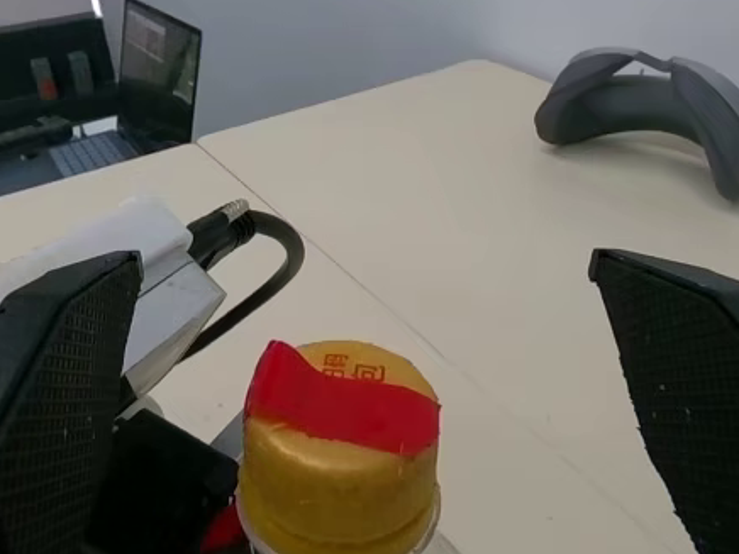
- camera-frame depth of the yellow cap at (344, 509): 8.5 centimeters
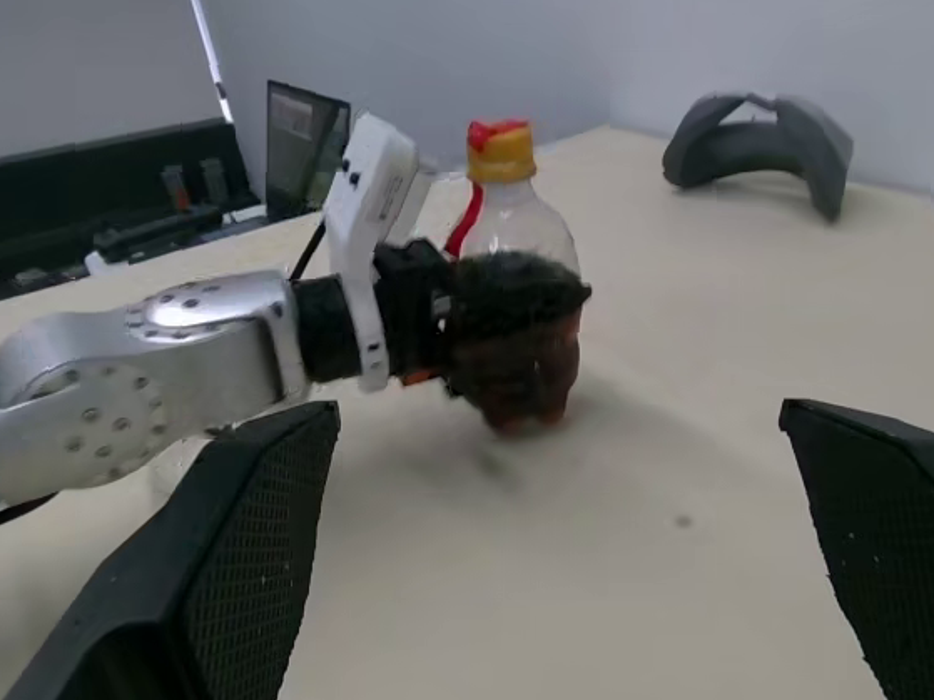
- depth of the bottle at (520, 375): 32.2 centimeters
